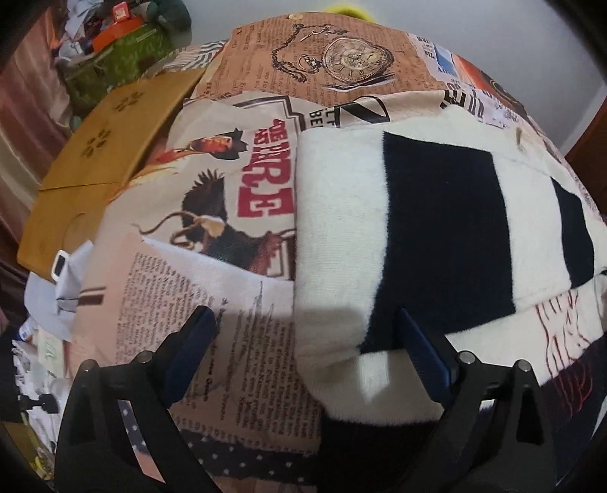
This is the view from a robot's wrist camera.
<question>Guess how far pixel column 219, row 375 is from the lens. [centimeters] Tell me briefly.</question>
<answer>Looks like 10 cm.</answer>
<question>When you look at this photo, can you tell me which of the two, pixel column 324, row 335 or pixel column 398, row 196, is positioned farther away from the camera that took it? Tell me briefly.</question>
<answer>I'd go with pixel column 398, row 196.</answer>
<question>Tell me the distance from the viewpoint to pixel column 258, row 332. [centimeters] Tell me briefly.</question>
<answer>Depth: 12 cm.</answer>
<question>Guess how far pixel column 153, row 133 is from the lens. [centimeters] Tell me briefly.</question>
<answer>About 29 cm from the camera.</answer>
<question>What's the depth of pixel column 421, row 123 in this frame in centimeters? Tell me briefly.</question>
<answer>18 cm from the camera.</answer>
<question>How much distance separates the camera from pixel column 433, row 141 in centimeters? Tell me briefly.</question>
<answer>17 cm or so.</answer>
